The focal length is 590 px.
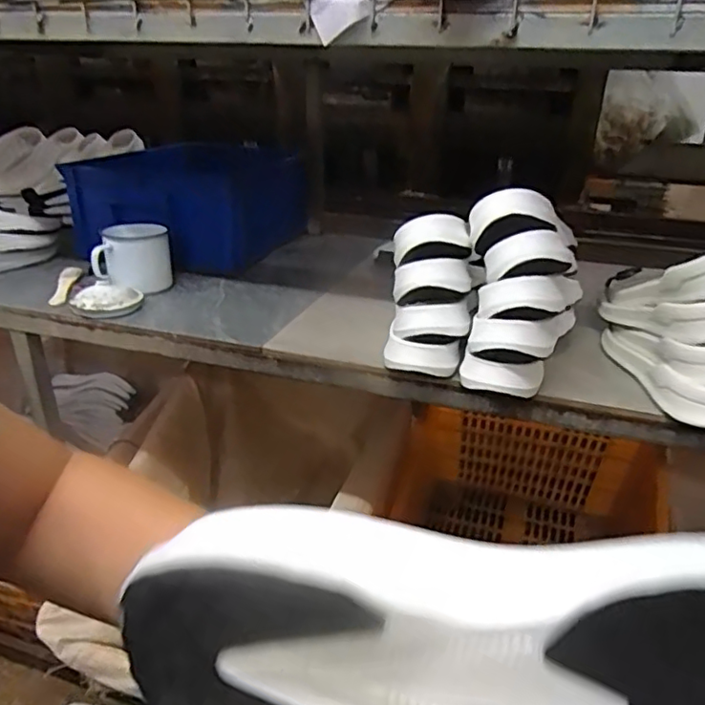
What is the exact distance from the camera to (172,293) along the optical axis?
0.97m

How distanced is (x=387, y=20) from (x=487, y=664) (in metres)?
0.57

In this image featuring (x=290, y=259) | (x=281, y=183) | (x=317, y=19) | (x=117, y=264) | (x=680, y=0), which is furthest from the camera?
(x=281, y=183)

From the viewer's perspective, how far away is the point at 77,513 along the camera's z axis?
33.3cm

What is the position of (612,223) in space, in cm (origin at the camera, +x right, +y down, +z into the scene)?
(95.6, -47.5, 217.4)

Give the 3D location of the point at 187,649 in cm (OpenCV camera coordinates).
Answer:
(-6.1, 10.9, 21.8)

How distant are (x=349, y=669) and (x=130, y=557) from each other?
16.1cm

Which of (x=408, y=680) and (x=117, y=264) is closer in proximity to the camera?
(x=408, y=680)

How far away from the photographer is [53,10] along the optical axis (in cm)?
67.2

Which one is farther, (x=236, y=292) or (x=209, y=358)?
(x=236, y=292)

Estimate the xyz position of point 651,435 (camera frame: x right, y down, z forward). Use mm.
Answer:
(331, 91, 654)

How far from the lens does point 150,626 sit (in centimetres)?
21.9

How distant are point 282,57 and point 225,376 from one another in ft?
5.76

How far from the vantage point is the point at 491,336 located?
0.64 metres

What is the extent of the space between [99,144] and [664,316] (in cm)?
131.2

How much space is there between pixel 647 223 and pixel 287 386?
1.54m

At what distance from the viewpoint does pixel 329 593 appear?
201mm

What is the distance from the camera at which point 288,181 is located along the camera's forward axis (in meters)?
1.36

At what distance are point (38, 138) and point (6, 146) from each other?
0.08m

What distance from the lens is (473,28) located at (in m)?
0.55

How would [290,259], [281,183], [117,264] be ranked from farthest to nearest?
[281,183] → [290,259] → [117,264]

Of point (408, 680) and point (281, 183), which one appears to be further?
point (281, 183)

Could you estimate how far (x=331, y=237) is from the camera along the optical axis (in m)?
1.30
